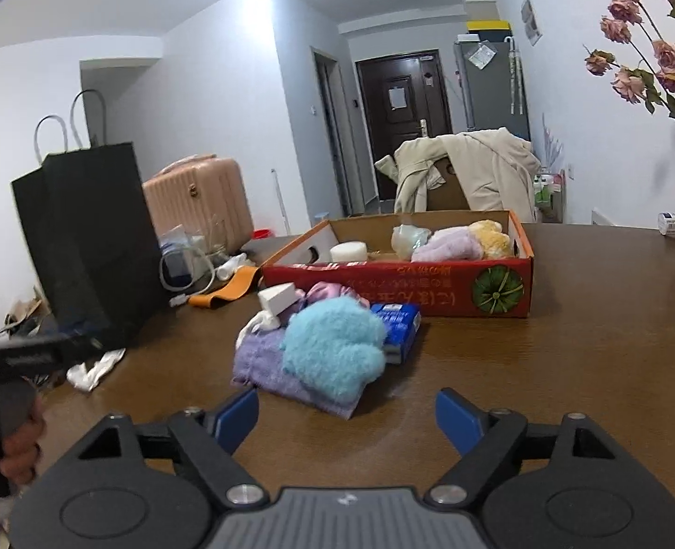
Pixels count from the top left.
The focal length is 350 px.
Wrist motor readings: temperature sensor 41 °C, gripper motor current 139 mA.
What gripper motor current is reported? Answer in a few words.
139 mA
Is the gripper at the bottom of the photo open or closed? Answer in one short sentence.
The gripper is open.
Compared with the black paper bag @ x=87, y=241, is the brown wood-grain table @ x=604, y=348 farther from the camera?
No
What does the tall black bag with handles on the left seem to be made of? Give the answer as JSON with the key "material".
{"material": "paper"}
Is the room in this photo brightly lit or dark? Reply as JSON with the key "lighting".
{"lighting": "brightly lit"}
